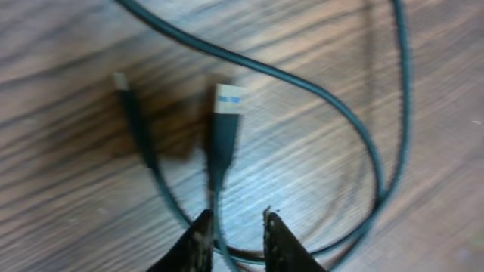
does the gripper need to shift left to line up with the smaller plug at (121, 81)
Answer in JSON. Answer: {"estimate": true}
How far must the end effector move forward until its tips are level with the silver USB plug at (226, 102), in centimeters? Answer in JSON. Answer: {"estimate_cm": 3.2}
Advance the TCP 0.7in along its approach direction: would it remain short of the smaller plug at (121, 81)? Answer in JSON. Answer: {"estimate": true}
